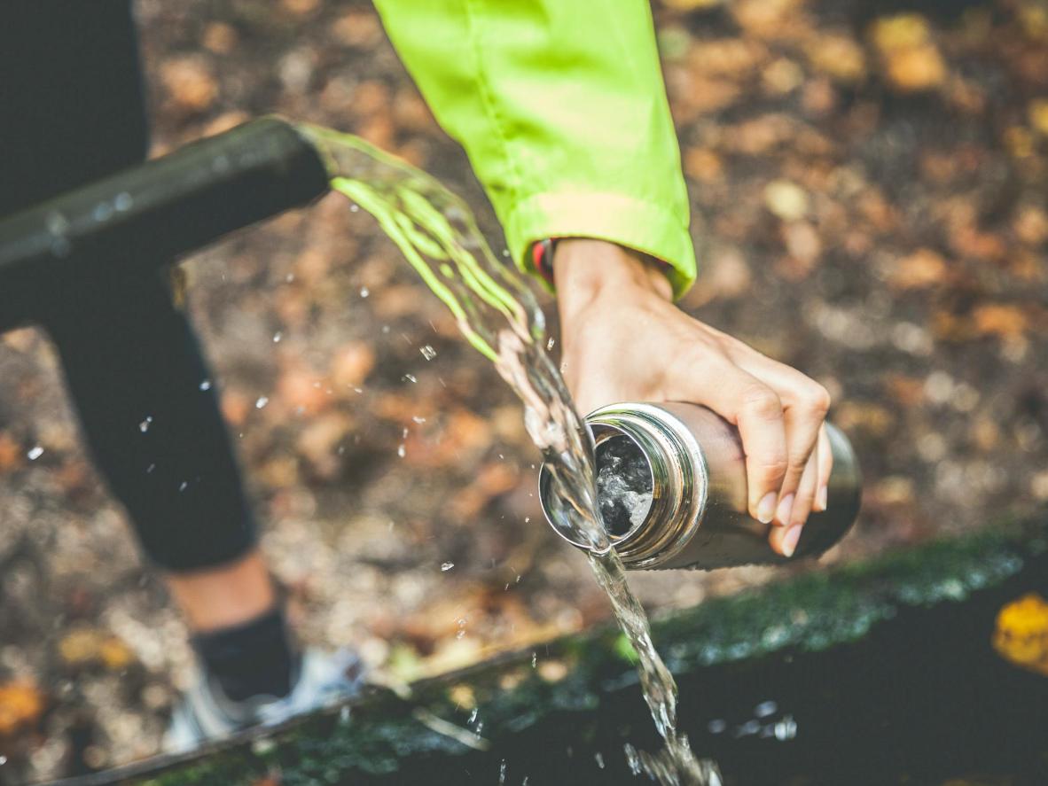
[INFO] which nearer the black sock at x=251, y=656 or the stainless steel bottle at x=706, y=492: The stainless steel bottle.
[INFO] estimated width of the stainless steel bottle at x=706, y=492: 2.9 inches.
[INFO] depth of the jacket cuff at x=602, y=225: 26.9 inches.
